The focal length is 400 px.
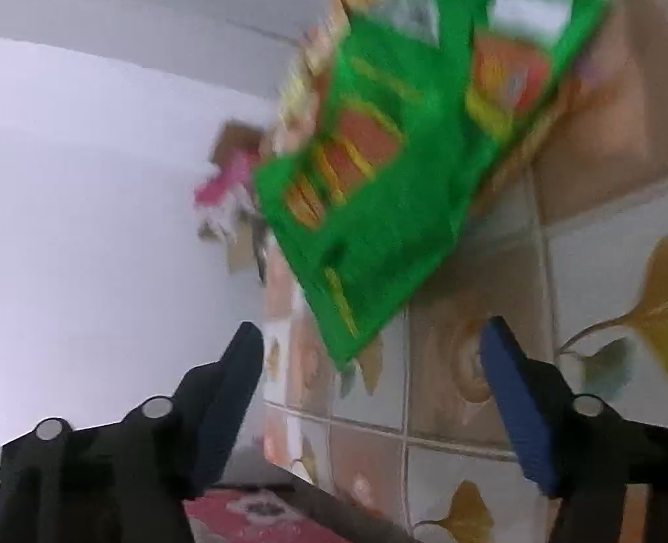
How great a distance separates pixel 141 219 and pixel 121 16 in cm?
79.9

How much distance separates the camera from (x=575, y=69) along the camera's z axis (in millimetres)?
154

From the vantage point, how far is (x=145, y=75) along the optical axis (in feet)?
3.69

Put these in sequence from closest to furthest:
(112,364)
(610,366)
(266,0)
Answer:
(610,366)
(266,0)
(112,364)

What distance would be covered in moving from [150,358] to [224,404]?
1.58 metres

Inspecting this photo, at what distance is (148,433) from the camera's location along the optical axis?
0.07m

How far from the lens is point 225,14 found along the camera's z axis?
1193mm

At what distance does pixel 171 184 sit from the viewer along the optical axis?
1524 mm

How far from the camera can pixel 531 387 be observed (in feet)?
0.27

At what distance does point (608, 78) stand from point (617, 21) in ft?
0.10

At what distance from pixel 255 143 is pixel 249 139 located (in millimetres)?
27

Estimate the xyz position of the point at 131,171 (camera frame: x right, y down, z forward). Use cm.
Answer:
(-83.9, -38.5, 146.3)

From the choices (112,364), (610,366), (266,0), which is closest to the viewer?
(610,366)

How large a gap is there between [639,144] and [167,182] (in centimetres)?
164.2

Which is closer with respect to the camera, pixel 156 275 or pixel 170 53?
pixel 170 53

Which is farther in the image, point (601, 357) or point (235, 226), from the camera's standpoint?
point (235, 226)

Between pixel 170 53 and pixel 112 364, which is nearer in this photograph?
pixel 170 53

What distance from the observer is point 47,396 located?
4.176ft

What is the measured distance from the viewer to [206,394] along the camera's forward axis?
3.33 inches

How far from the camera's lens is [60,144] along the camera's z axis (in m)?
1.32

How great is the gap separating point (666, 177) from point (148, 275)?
1.62 meters

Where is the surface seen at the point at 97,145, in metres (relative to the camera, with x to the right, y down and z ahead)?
(-0.994, -0.484, 1.399)

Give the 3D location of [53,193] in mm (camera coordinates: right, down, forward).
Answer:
(-1165, -277, 1336)
